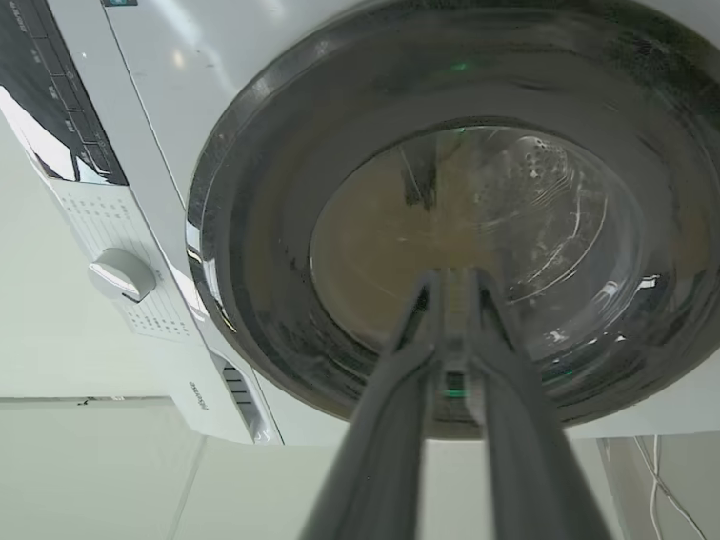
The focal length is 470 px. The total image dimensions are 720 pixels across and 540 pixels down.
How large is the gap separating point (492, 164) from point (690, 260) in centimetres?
19.6

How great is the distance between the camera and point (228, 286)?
1.393 ft

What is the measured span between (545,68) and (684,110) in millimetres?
106

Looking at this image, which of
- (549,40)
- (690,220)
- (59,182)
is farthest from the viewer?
(59,182)

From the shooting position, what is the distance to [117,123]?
0.399 meters

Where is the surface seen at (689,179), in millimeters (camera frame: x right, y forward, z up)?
(250, 321, 70)

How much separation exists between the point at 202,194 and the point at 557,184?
289 mm

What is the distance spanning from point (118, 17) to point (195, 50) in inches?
2.07

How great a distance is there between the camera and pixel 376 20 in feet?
0.945

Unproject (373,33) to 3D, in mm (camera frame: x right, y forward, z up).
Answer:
(8, 284, 143)

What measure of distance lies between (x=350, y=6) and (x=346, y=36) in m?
0.030

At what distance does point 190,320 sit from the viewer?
55.1cm

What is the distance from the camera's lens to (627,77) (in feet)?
0.912

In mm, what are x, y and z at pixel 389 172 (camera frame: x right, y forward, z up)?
(23, 383, 79)

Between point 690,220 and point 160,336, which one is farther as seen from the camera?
point 160,336

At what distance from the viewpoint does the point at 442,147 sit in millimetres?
371

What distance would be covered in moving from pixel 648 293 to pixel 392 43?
1.082 feet

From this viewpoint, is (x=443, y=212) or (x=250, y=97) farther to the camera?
(x=443, y=212)

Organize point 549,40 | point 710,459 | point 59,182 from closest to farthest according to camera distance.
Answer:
point 549,40 < point 59,182 < point 710,459

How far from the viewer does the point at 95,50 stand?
363 mm

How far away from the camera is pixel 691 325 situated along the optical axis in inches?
16.23

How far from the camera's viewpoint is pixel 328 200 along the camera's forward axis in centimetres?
37.2

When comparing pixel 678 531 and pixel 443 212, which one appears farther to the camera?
pixel 678 531
